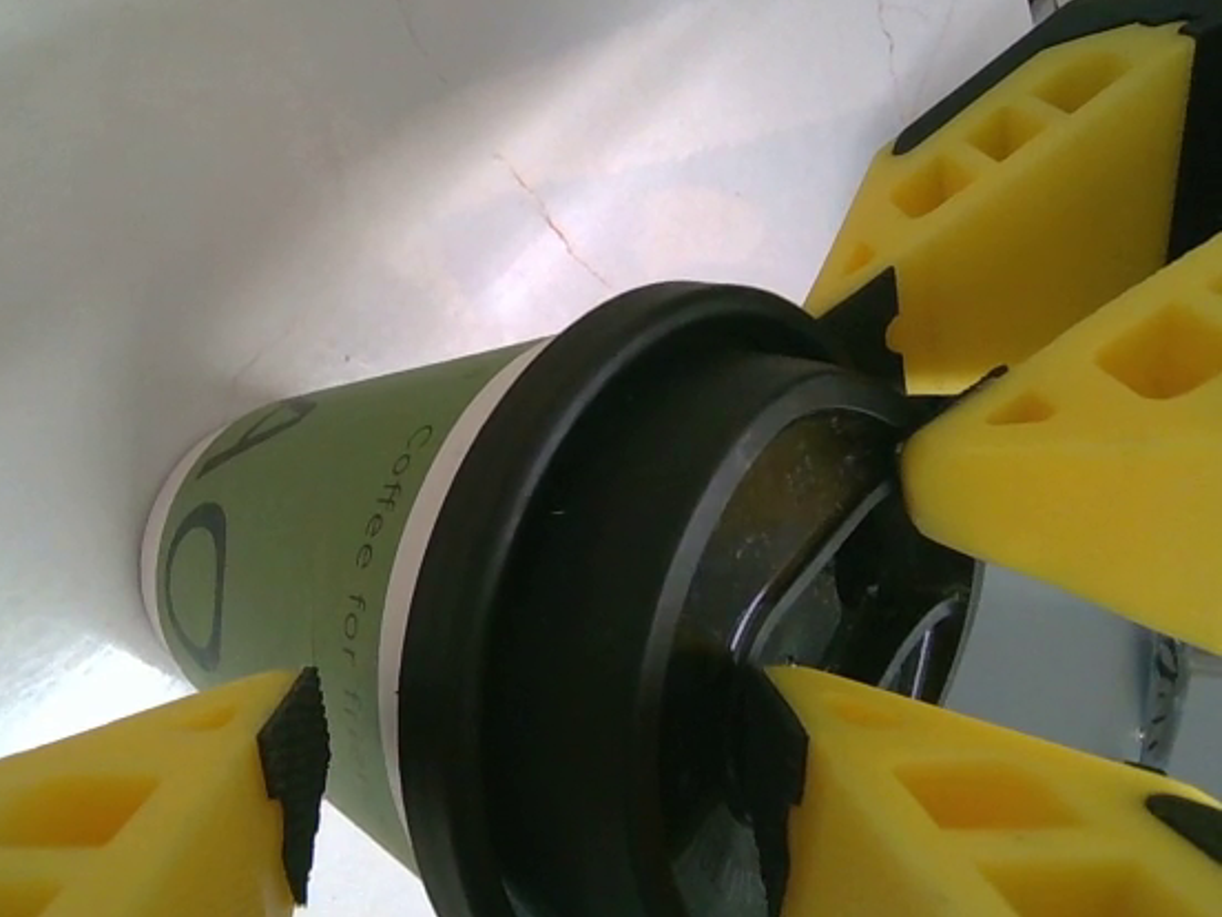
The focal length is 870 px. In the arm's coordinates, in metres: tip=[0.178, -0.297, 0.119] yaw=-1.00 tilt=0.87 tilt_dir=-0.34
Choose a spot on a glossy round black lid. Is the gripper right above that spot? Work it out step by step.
Glossy round black lid: pixel (581, 612)
Spot straight below the gripper: (529, 712)
Error right in the picture ≈ -0.004 m
Error up in the picture ≈ 0.014 m
Picture right, in the arm's axes = (cos(yaw), sin(yaw)) = (cos(-1.00), sin(-1.00)) = (0.540, -0.841)
Picture up, in the arm's axes = (-sin(yaw), cos(yaw)) = (0.841, 0.540)
Move = error right · picture right + error up · picture up = -0.004 · (0.540, -0.841) + 0.014 · (0.841, 0.540) = (0.010, 0.011) m
Target = tip + move = (0.178, -0.297) + (0.010, 0.011) = (0.188, -0.286) m
Distance to move = √(0.010² + 0.011²) = 0.015 m
Lined up (within 0.02 m)? 0.015 < 0.02, so yes
